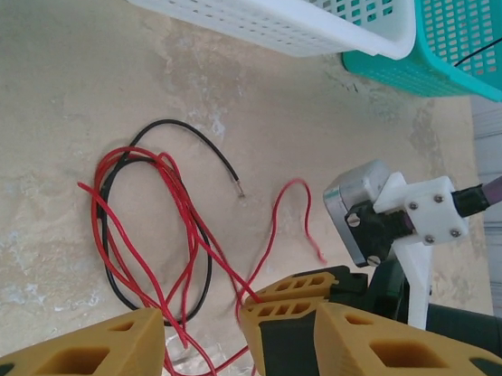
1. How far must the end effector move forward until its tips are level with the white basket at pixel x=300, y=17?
0.172 m.
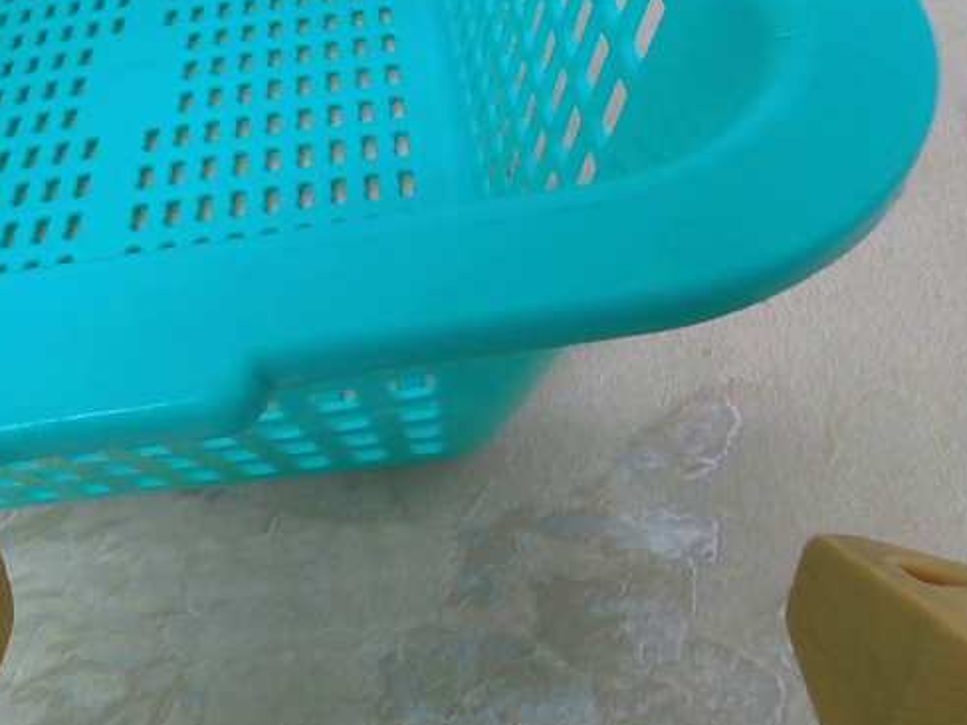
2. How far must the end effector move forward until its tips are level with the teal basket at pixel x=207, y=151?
0.147 m.
